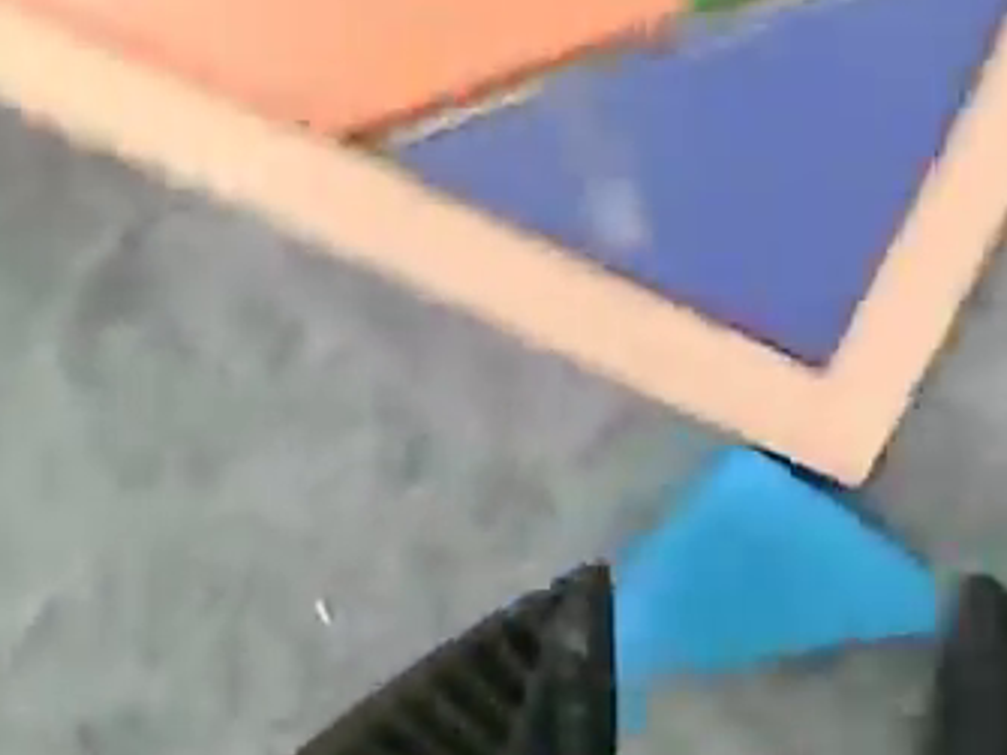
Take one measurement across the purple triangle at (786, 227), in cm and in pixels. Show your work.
True size: about 3.6 cm
Endpoints: (708, 18), (834, 353)
Apparent size = sqrt((834 - 708)^2 + (353 - 18)^2) = 358 px
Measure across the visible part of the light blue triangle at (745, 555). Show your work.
True size: about 2.3 cm
Endpoints: (713, 456), (778, 657)
Apparent size = sqrt((778 - 713)^2 + (657 - 456)^2) = 211 px
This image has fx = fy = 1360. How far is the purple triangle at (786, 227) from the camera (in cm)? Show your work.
Depth = focal length * true size / apparent size = 1360 * 3.6 / 358 = 13.7 cm
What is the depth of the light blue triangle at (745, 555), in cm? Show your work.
Depth = focal length * true size / apparent size = 1360 * 2.3 / 211 = 14.8 cm
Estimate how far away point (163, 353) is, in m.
0.143
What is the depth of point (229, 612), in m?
0.151
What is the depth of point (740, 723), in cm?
16.1
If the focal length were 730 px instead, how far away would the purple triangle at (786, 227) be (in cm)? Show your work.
Depth = focal length * true size / apparent size = 730 * 3.6 / 358 = 7.3 cm
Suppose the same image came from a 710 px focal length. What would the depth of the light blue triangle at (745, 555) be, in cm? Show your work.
Depth = focal length * true size / apparent size = 710 * 2.3 / 211 = 7.7 cm
